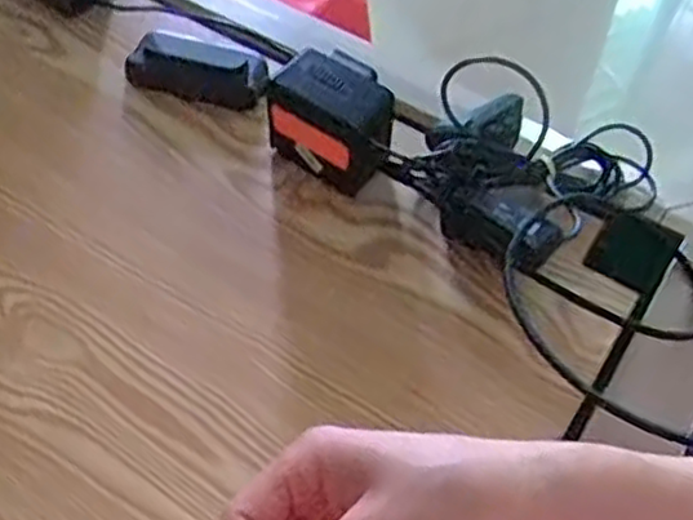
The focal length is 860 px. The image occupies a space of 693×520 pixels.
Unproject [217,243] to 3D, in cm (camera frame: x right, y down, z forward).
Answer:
(-8.8, -1.1, 57.9)

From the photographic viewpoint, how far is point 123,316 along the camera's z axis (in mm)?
539

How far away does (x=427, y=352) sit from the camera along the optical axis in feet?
1.743

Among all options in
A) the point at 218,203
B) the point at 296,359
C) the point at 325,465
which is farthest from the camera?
the point at 218,203

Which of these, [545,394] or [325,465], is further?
[545,394]

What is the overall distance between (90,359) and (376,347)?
17.5 cm

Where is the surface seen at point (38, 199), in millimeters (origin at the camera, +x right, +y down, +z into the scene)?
(-217, -43, 592)

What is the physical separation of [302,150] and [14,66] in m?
0.255

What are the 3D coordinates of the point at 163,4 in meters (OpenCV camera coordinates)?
(-0.160, -0.223, 0.732)

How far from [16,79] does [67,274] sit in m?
0.199

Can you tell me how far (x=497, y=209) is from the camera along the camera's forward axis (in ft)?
1.802

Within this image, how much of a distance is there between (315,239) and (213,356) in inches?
4.30

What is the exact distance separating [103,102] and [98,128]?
1.07 inches

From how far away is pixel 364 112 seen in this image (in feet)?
1.838

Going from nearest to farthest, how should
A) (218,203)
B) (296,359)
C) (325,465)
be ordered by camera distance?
1. (325,465)
2. (296,359)
3. (218,203)

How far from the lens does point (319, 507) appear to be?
0.328 metres

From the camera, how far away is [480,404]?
51.2 cm

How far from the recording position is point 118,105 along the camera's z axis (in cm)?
64.6

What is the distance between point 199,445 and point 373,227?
188 mm

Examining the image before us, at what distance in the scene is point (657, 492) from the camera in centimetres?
35.4

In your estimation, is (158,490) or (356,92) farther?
(356,92)

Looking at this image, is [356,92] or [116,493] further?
[356,92]

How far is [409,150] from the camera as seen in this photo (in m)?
0.599
